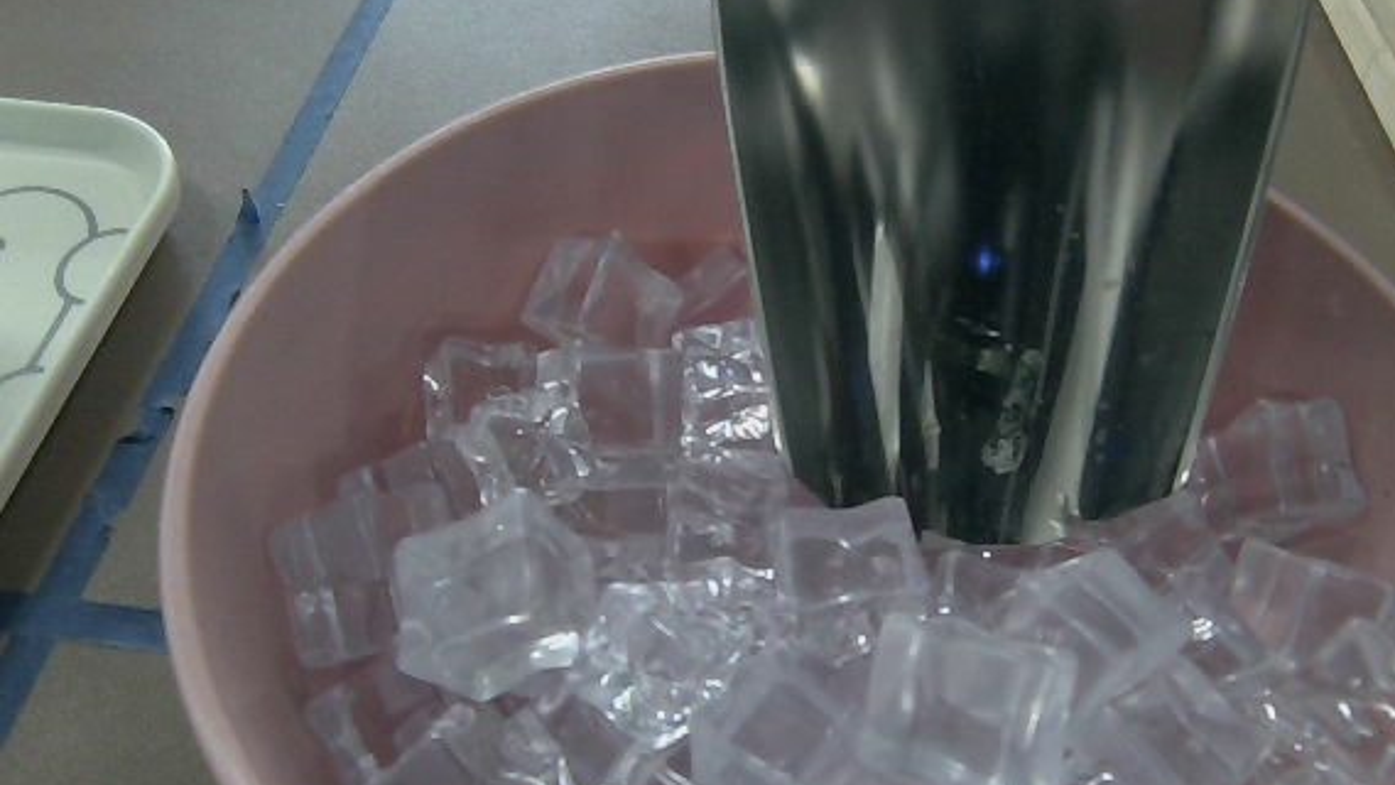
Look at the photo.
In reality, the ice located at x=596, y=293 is 3.0cm wide.
